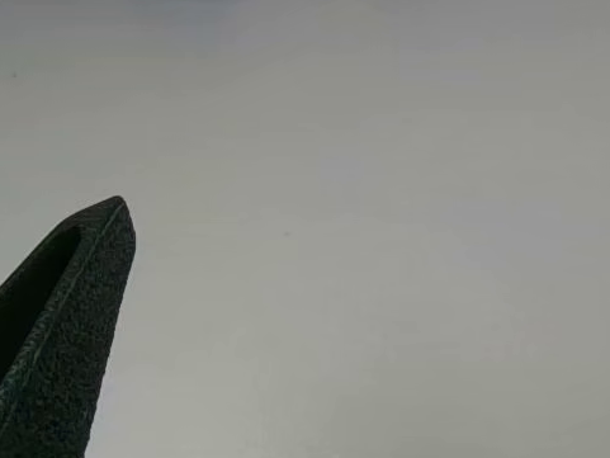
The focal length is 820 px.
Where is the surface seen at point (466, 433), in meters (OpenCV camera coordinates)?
(0.051, 0.064, 0.250)

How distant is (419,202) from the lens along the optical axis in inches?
13.50

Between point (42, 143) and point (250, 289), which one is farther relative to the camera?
point (42, 143)

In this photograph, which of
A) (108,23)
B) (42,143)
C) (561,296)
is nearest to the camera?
(561,296)

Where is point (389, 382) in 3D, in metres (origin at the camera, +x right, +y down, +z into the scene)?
(0.029, 0.051, 0.270)

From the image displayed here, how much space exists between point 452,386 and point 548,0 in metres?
0.307

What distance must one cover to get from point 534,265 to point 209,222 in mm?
134

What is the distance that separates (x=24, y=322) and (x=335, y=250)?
0.229 meters

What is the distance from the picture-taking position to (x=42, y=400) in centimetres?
9.3

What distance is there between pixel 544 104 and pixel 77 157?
224 mm

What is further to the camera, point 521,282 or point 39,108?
point 39,108

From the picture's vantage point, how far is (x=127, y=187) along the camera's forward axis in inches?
14.66

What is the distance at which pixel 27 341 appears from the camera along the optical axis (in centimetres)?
9.4

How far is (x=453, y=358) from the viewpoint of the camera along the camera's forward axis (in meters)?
0.274

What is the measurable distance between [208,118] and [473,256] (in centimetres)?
16.3

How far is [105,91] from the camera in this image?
44.2cm

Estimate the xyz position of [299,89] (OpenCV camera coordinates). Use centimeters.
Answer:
(-0.1, -7.2, 42.6)

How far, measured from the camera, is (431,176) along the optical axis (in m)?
0.355

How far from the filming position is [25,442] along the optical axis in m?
0.088

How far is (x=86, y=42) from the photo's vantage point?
0.492 metres

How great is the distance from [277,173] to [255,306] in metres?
0.084

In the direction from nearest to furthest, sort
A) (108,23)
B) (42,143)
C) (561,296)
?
(561,296), (42,143), (108,23)

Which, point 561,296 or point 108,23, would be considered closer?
point 561,296
